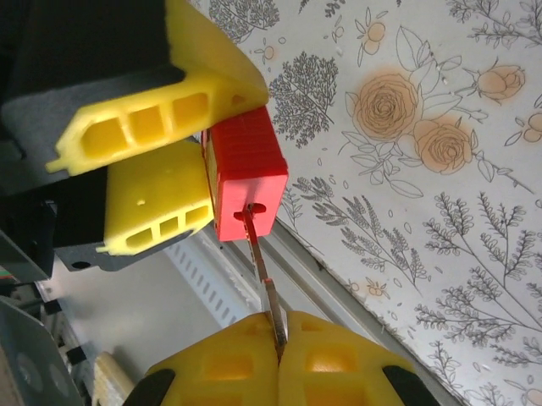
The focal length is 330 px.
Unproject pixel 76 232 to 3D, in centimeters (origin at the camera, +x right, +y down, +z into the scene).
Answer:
(-6.7, 1.0, 11.1)

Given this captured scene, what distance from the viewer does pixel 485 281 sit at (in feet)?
0.58

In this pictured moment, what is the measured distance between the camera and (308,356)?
0.07 meters

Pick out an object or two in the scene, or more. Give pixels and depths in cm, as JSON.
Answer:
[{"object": "blade", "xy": [261, 261], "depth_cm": 9.3}]

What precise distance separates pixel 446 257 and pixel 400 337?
0.06m

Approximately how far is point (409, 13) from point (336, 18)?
0.04 m

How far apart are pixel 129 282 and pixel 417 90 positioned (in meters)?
0.42

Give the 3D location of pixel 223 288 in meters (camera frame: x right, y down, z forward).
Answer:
(-0.049, 0.083, 0.320)

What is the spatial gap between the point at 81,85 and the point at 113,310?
50.9 cm

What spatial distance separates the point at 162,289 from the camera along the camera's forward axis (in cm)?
39.5

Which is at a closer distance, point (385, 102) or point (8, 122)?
point (8, 122)

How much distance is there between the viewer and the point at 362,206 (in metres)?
0.22

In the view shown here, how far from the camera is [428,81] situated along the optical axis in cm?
17.9

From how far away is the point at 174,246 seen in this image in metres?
0.36

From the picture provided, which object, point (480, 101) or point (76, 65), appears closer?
point (76, 65)

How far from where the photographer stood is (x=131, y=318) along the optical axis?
46.0 centimetres

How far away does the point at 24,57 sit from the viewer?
0.07 metres
